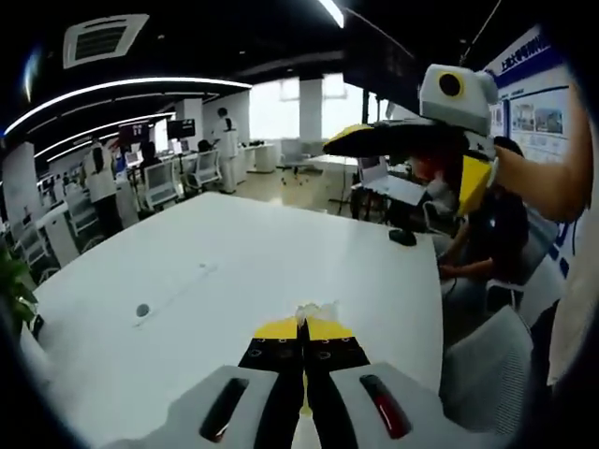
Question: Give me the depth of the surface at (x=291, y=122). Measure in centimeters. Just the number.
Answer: 484.4

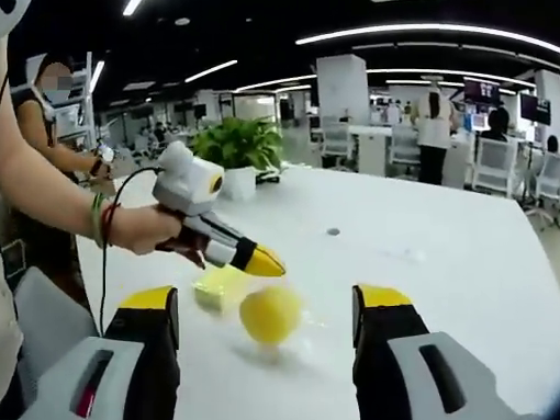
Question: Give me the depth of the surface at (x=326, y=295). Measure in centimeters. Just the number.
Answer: 41.5

